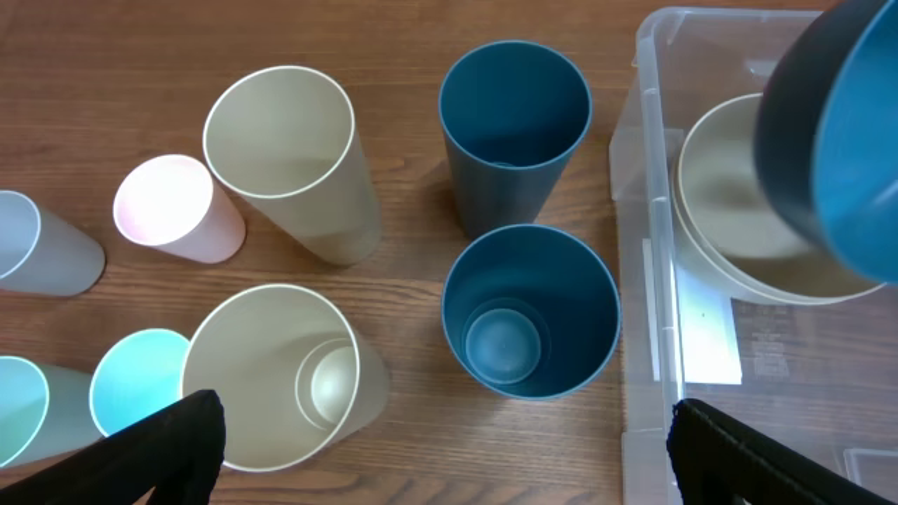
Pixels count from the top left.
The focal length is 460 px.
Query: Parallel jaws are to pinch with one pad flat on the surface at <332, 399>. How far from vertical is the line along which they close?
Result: Roughly 3°.
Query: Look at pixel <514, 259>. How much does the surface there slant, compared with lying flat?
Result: Roughly 87°.
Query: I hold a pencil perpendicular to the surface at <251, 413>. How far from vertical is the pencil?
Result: Roughly 88°.
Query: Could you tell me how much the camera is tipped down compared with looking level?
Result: Roughly 72°.
